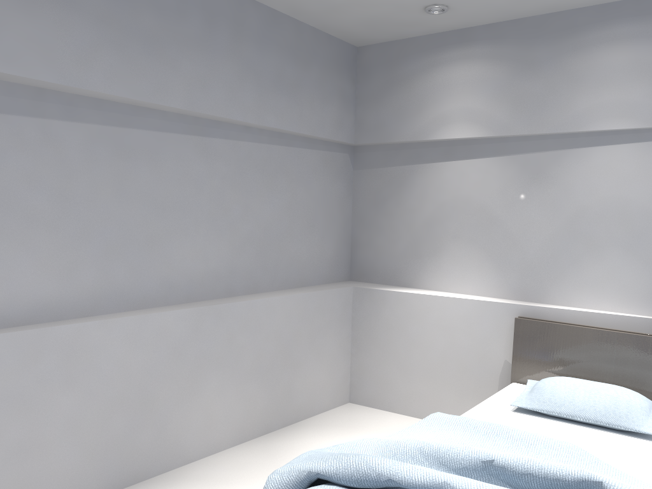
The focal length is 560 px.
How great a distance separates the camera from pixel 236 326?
3.44 meters

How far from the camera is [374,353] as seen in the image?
166 inches

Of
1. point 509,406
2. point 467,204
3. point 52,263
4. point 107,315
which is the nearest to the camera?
point 52,263

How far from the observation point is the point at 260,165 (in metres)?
3.75

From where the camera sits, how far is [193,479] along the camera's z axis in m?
3.06

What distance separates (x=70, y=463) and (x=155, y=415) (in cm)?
47

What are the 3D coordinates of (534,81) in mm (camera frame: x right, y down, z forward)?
(1337, -1047, 3621)

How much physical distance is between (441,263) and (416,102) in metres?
1.19

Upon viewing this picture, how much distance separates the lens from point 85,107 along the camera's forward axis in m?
2.78

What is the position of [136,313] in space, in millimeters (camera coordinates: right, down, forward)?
(-1000, 365, 2980)

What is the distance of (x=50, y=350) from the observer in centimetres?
261

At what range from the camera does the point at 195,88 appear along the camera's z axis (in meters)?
3.14

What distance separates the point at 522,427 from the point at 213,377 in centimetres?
173

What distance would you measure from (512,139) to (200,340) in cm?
240

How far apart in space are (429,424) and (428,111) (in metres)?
2.29

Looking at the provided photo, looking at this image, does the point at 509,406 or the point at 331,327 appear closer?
the point at 509,406

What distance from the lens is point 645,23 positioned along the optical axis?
3248mm

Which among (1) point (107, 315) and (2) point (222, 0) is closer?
(1) point (107, 315)

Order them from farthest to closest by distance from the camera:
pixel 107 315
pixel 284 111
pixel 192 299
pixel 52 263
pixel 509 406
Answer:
1. pixel 284 111
2. pixel 192 299
3. pixel 509 406
4. pixel 107 315
5. pixel 52 263

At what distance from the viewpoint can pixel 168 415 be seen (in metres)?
3.11

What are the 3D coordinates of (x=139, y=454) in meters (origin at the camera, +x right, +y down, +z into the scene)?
(-0.99, 1.11, 2.99)

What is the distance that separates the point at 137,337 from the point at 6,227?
2.72ft
